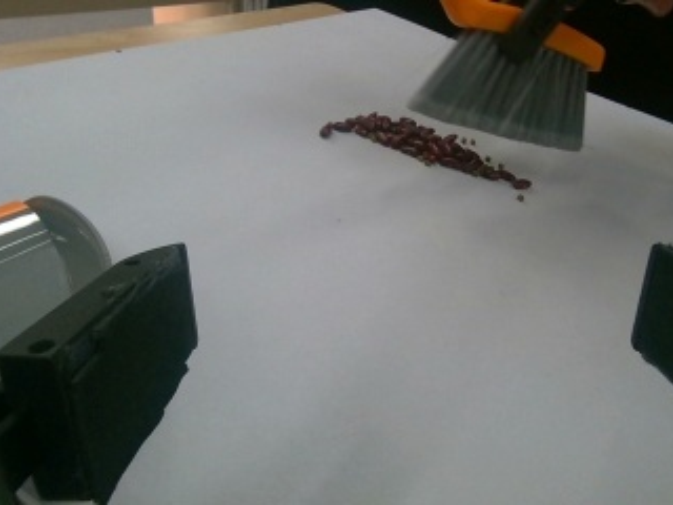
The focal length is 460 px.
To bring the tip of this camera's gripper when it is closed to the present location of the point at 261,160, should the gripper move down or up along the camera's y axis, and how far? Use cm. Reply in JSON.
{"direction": "up", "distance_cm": 6.5}

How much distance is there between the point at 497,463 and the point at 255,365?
0.346ft

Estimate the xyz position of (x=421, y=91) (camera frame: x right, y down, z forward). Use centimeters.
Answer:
(5.6, -10.6, 29.7)

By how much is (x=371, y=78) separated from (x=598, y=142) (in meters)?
0.233

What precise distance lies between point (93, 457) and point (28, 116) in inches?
12.95

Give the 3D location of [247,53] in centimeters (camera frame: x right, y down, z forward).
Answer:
(-8.8, -19.9, 46.2)

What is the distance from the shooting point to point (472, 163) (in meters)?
0.356

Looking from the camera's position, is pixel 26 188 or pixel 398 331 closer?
pixel 398 331

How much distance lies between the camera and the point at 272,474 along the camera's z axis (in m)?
0.162

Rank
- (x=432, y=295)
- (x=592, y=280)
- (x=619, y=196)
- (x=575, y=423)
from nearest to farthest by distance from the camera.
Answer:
(x=575, y=423) < (x=432, y=295) < (x=592, y=280) < (x=619, y=196)

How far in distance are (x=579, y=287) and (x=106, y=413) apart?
10.40 inches

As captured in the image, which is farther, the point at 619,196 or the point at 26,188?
the point at 619,196

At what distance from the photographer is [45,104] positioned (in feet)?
1.089

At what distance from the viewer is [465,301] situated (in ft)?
0.789

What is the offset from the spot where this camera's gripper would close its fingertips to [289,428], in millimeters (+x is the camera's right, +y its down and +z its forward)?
(-35, 65, 66)

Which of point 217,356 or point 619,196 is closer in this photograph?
point 217,356

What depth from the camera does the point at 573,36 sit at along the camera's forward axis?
291 millimetres

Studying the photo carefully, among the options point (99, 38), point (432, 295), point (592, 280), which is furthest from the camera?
point (99, 38)

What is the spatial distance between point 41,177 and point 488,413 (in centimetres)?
27.0

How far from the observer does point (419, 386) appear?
197 mm

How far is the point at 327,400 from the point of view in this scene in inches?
7.36

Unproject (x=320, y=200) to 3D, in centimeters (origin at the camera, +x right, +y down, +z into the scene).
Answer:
(-0.9, -3.3, 29.1)

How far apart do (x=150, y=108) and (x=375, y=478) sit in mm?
305

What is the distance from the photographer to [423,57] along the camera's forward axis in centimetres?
54.1

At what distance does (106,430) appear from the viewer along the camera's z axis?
65 mm

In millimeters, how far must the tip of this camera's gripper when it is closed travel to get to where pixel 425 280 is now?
142

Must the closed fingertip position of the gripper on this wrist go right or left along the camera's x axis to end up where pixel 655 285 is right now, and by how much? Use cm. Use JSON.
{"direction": "right", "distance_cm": 4.2}
